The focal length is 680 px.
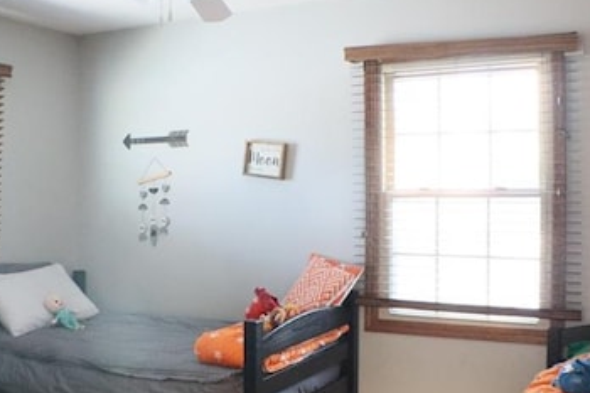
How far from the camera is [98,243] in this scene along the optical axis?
4.52m

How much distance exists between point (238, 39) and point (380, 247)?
1498mm

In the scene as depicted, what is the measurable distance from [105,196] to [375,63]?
206cm

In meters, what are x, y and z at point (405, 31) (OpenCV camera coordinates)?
(0.57, -0.86, 3.52)

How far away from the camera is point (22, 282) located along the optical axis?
3817 millimetres

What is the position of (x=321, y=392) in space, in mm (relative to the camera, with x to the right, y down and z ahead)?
(126, 938, 3242)

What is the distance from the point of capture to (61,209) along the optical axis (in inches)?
177

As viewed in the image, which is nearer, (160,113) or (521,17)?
(521,17)

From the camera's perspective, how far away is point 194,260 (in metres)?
4.15

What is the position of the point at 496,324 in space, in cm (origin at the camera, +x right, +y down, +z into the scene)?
(98, 62, 328)

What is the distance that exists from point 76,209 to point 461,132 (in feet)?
8.65

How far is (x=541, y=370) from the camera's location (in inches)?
125

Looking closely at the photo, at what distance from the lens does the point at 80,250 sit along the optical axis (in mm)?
4591

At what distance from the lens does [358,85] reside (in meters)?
3.63

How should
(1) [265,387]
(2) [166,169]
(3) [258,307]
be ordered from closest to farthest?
(1) [265,387], (3) [258,307], (2) [166,169]

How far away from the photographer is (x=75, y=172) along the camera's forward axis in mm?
4595

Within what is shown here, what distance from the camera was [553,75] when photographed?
3167 mm

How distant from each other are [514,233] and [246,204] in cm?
153

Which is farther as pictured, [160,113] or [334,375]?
[160,113]

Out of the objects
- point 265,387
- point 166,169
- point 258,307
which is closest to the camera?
point 265,387

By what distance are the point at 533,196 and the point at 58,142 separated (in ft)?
9.82

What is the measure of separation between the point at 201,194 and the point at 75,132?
1106 mm

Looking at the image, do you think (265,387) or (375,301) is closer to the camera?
(265,387)
